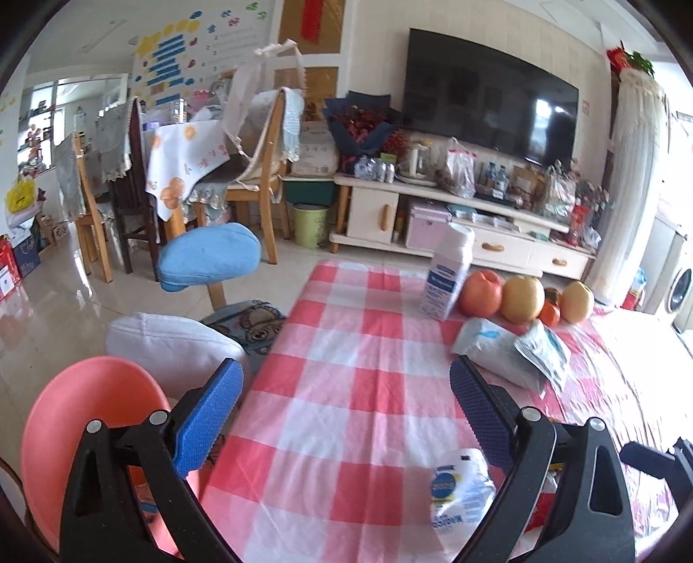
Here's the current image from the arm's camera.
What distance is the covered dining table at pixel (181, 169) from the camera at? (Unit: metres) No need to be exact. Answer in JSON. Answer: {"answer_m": 0.92}
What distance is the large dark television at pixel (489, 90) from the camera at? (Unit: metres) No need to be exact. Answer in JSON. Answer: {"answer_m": 1.10}
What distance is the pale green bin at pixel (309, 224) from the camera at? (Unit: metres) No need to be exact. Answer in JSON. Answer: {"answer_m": 1.49}
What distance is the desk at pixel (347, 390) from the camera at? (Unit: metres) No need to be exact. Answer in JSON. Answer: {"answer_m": 0.26}
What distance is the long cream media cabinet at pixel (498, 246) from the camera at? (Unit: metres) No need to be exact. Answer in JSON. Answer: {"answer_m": 1.34}
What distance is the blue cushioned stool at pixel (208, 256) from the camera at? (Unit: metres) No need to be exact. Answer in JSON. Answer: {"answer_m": 0.54}
